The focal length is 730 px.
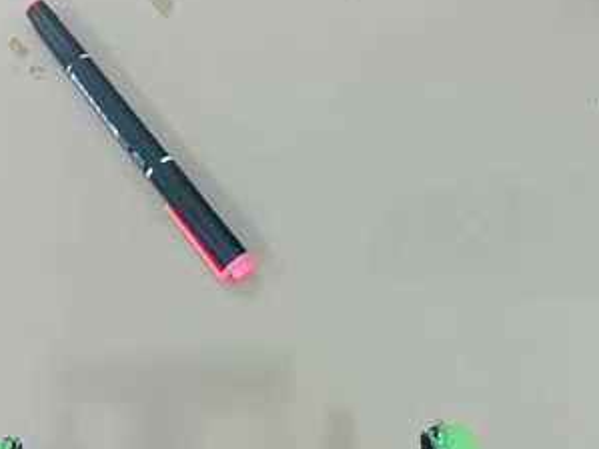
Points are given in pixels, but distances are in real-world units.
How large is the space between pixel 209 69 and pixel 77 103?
0.167 ft

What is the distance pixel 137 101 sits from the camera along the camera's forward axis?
0.847 feet

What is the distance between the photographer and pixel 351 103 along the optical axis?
0.843ft

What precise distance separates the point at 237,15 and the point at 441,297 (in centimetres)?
12.6

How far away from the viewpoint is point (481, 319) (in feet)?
0.803

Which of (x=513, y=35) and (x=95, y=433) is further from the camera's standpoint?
(x=513, y=35)

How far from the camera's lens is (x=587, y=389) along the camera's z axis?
241 mm

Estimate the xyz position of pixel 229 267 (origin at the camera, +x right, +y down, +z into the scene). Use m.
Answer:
(-0.023, 0.014, 0.240)

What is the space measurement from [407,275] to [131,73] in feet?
0.406

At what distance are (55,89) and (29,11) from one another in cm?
3.3

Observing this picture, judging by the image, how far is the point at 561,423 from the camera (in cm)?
23.9

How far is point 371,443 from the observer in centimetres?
23.9

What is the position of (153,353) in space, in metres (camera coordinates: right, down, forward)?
(-0.050, 0.045, 0.244)

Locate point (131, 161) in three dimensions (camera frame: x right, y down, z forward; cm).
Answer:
(-6.0, -2.3, 25.5)

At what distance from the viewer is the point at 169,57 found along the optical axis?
0.855ft

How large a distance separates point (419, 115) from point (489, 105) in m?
0.027

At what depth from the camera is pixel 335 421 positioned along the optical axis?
0.240 meters

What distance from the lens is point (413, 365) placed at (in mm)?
243

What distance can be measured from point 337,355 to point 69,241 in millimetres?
103
